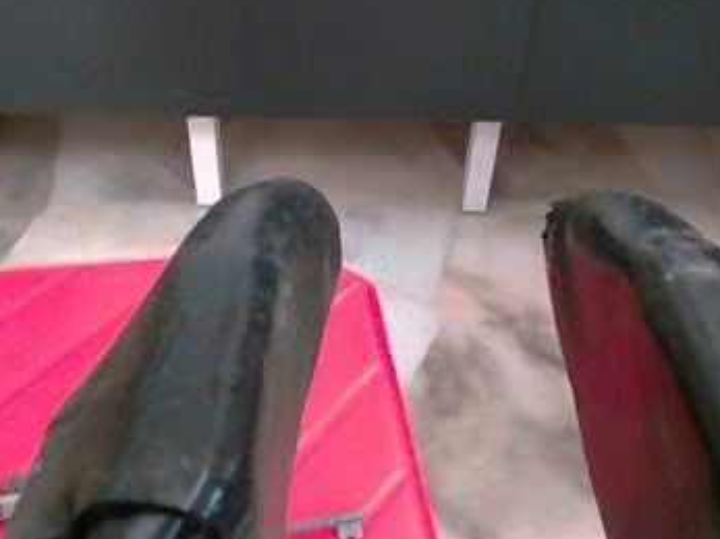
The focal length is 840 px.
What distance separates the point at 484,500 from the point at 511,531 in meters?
0.045

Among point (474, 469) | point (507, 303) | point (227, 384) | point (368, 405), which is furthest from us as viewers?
point (507, 303)

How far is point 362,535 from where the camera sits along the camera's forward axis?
1.265ft

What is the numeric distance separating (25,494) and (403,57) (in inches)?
38.67

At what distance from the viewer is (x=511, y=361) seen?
1.053m

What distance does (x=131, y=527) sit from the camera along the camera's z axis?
63 mm

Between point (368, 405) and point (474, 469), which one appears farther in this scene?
point (474, 469)

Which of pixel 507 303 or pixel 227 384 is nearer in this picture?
pixel 227 384

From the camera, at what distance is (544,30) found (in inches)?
38.90

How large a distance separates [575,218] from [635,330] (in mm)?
19

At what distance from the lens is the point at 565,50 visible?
100.9 centimetres

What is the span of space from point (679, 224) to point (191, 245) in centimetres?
4.6

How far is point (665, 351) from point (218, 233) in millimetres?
40

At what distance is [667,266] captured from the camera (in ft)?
0.231

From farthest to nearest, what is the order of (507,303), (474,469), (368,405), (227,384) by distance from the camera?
(507,303)
(474,469)
(368,405)
(227,384)

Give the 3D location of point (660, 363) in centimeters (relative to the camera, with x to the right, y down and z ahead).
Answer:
(2.4, 0.7, 6.6)

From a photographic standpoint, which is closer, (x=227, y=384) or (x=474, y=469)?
(x=227, y=384)

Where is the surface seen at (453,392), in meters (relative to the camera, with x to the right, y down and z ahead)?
(0.112, 0.149, 1.015)

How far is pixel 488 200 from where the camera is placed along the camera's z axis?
4.248ft

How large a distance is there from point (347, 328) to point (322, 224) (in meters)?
0.395

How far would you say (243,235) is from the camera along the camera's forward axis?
0.077 metres

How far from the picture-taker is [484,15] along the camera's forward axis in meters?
0.973

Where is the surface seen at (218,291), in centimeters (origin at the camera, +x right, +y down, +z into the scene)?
(-1.2, 0.2, 6.9)
